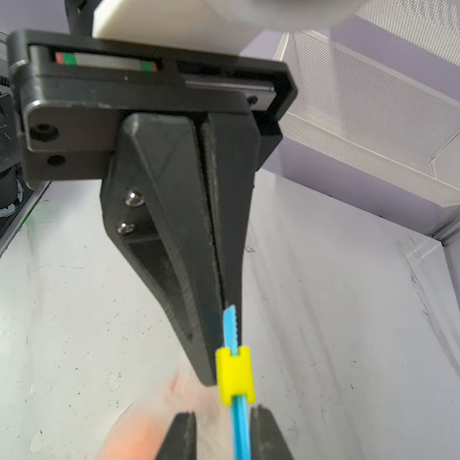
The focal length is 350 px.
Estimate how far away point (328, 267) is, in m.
0.578
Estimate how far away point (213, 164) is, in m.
0.113
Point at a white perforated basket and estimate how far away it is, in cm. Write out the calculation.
Pixel: (368, 116)
Edges: (358, 168), (400, 74)
Apparent span = √((400 − 358)² + (168 − 74)²) = 103 px
Actual span ≈ 15.6 cm
Depth = focal length × actual span / apparent span = 350 × 15.6 / 103 = 53.0 cm
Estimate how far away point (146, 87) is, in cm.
10.8
